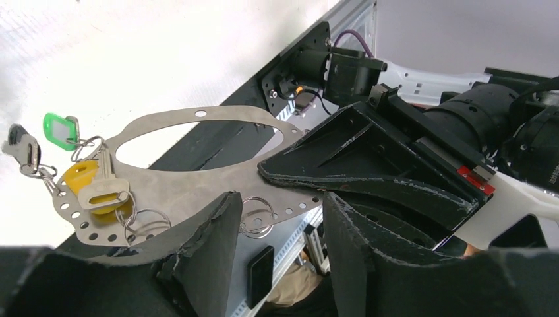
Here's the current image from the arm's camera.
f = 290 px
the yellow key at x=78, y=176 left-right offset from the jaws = Left by 0.120m
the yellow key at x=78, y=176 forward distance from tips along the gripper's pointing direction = 0.018m
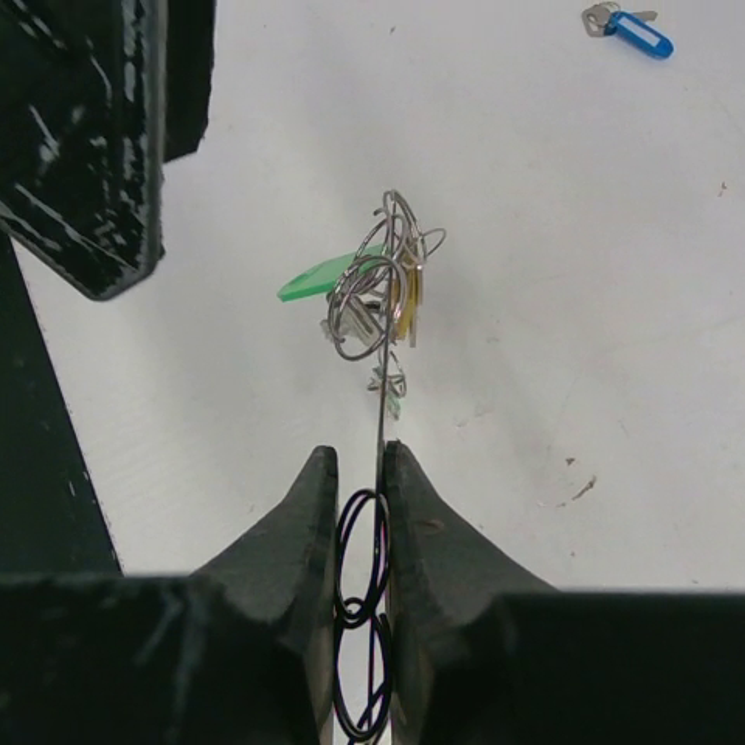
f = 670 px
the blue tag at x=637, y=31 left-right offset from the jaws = Right by 0.178m
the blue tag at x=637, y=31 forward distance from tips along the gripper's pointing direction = 0.378m
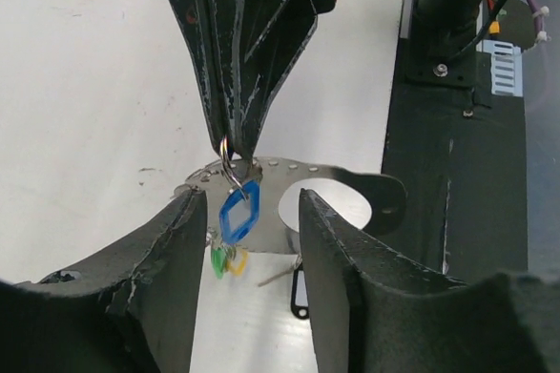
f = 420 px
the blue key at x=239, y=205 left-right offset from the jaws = Left by 0.006m
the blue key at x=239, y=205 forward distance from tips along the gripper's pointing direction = 0.019m
